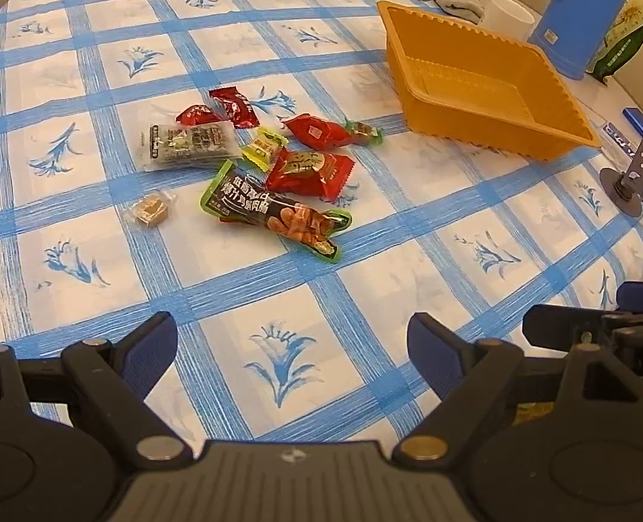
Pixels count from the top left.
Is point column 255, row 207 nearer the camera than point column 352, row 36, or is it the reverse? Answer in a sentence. Point column 255, row 207 is the nearer one.
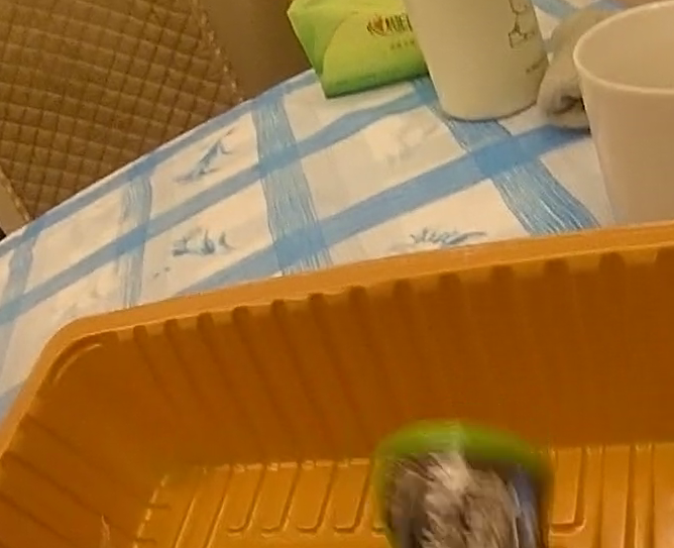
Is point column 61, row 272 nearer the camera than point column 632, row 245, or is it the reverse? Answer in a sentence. Point column 632, row 245 is the nearer one.
